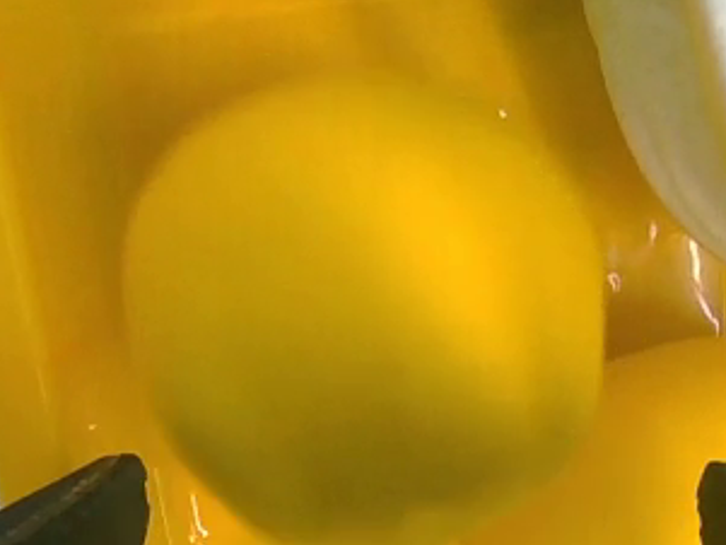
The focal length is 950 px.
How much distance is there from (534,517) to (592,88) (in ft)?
0.306

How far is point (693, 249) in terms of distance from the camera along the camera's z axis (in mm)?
213

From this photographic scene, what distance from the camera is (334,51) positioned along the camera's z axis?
0.198 m

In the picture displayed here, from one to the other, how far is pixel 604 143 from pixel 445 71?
0.038m

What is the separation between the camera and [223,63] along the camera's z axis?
0.642 feet

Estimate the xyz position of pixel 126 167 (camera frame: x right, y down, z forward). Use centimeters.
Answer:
(-4.7, -2.1, 19.6)

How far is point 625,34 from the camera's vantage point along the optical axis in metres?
0.153

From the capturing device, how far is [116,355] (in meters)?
0.190

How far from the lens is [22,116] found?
6.10 inches

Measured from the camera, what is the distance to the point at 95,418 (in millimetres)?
168

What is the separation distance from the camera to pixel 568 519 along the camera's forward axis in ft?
0.541

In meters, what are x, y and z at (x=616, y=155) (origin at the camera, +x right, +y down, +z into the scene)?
(0.056, -0.025, 0.208)

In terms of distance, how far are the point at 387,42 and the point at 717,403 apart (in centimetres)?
9.8

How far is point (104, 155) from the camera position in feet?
0.637

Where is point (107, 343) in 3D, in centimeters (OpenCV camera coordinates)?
(-4.9, 1.4, 18.5)
